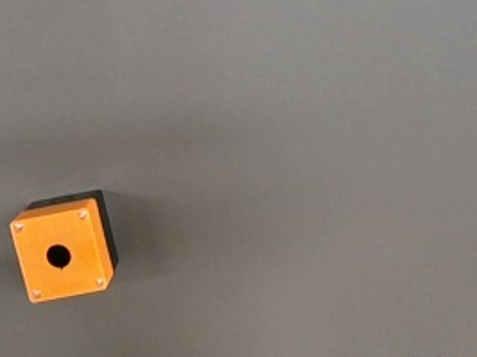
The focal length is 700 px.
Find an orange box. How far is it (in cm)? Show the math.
Pixel: (63, 237)
Edge pixels: (54, 198), (74, 294)
Span in pixels = sqrt((74 - 54)**2 + (294 - 198)**2) = 98 px
Real span ~ 9.0 cm
Depth = focal length * real span / span in pixels = 700 * 9.0 / 98 = 64.3 cm
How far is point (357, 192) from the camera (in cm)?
67.5
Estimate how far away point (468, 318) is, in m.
0.70
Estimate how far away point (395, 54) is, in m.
0.65
